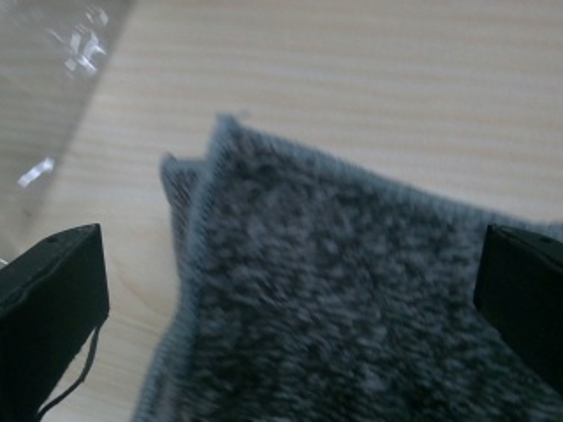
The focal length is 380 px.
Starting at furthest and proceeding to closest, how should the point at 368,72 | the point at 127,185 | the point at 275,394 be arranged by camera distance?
the point at 368,72 → the point at 127,185 → the point at 275,394

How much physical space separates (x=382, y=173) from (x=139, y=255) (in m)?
0.104

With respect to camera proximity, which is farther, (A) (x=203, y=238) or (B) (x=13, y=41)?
(B) (x=13, y=41)

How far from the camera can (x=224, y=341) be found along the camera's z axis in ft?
0.367

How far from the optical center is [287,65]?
0.193 meters

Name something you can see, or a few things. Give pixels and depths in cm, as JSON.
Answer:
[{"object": "grey cloth", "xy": [342, 291], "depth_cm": 11.3}]

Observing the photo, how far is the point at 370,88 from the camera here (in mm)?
183

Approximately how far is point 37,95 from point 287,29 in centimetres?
13.7

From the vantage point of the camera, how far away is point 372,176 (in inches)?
5.01

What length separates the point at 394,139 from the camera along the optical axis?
6.67 inches

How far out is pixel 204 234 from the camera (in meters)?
0.113

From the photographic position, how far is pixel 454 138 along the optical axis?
6.63 inches

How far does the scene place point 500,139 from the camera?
16.7cm

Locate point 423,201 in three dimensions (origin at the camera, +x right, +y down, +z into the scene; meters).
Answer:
(0.046, -0.003, 0.127)

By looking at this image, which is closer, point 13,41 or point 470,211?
point 470,211

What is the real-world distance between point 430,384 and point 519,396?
22mm

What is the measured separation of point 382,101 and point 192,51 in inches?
4.02

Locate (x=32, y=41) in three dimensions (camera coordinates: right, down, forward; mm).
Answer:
(-145, -99, 211)
